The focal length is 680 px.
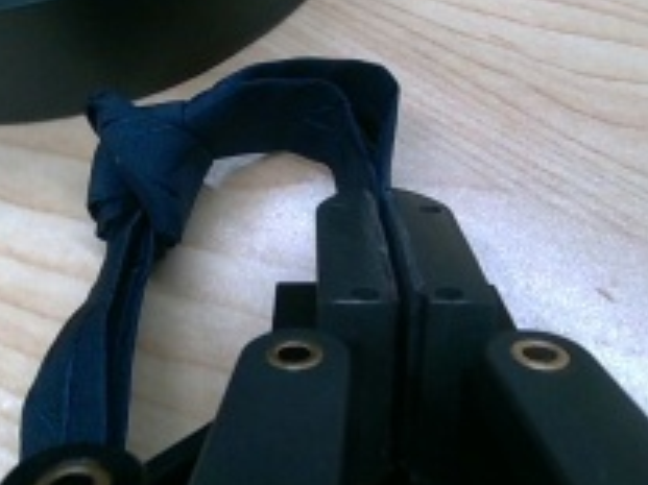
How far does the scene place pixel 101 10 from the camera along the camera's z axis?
103 millimetres

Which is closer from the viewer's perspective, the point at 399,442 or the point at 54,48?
the point at 399,442

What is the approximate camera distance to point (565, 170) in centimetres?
12.1

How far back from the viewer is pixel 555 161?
0.399 ft

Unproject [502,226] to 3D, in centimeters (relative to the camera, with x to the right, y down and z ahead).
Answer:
(3.1, -0.3, 11.7)

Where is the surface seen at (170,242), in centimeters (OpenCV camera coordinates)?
(-2.4, 0.0, 10.8)

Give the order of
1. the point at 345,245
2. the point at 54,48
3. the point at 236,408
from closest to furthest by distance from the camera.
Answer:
the point at 236,408 → the point at 345,245 → the point at 54,48

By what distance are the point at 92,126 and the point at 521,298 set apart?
0.080 metres

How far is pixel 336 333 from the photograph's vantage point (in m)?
0.076

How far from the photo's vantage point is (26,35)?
0.339 feet

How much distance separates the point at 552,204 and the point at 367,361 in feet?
0.189

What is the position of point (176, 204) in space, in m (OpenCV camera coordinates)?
(-0.021, -0.005, 0.099)

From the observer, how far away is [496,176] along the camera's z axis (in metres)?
0.121

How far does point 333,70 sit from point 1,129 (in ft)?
0.220

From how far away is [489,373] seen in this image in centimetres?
6.9

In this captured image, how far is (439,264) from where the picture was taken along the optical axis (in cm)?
8.3

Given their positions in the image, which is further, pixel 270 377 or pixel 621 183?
pixel 621 183

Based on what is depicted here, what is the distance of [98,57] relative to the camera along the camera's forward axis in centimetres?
11.2

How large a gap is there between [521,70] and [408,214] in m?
0.053

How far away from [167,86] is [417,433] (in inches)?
3.20

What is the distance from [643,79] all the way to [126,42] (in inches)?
3.73

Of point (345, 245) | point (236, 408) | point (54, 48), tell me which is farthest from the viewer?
point (54, 48)
